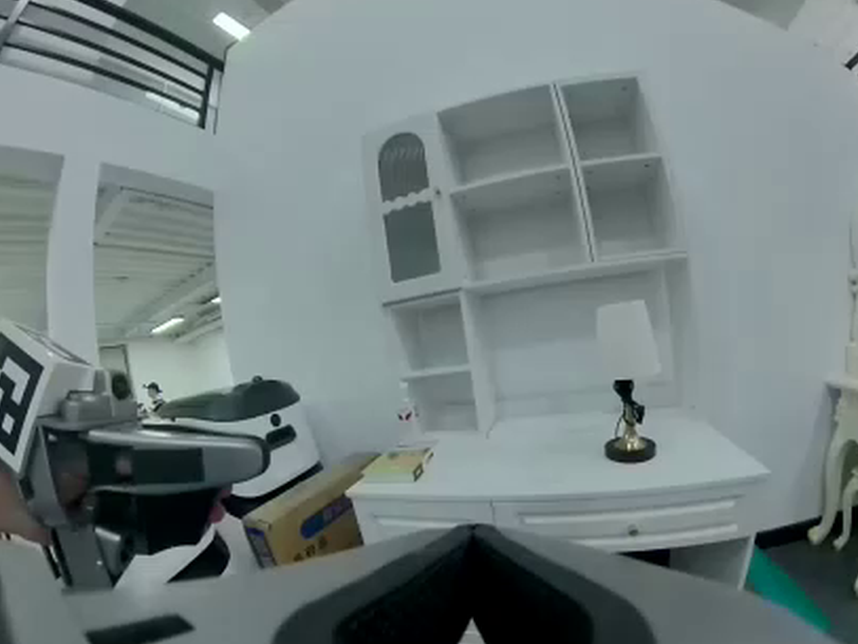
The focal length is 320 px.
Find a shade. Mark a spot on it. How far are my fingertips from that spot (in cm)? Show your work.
Where the fingertips would meet: pixel (450, 519), depth ≈ 10.7 cm
Shade: pixel (628, 351), depth ≈ 69.3 cm
Forward = object depth − fingertip depth = 69.3 − 10.7 = 58.6 cm
Right of the fingertips ≈ 37.5 cm
Down from the fingertips ≈ -9.5 cm
Straight-line distance = √(forward² + right² + down²) = √(58.6² + 37.5² + (-9.5)²) = 70.2 cm
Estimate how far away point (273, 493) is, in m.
1.09
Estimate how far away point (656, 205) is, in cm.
93.9
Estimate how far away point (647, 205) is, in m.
1.01
